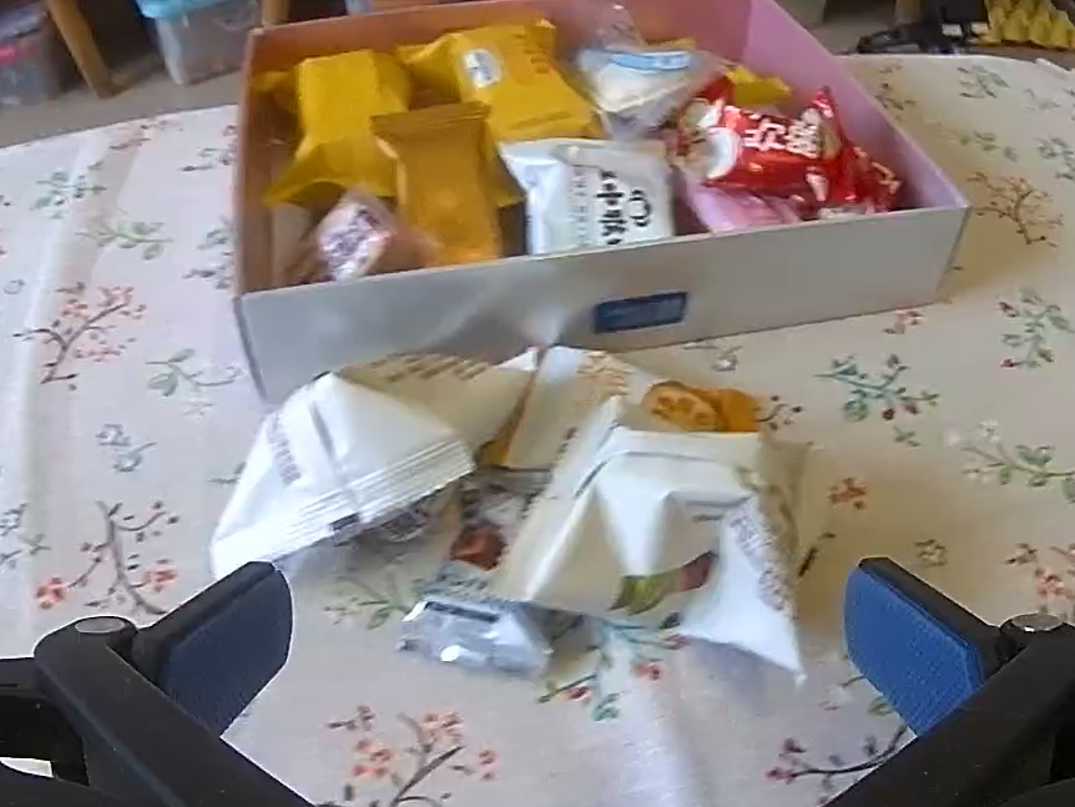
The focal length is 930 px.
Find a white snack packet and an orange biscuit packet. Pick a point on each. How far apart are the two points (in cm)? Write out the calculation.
White snack packet: pixel (592, 192), depth ≈ 32.1 cm
Orange biscuit packet: pixel (433, 147), depth ≈ 33.4 cm
Offset across the image ≈ 6.1 cm
Depth offset = 33.4 - 32.1 = 1.3 cm
Total distance = √(offset across the image² + depth offset²) = √(6.1² + 1.3²) = 6.2 cm
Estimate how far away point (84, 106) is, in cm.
104.2
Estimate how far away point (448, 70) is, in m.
0.39
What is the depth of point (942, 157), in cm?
41.9
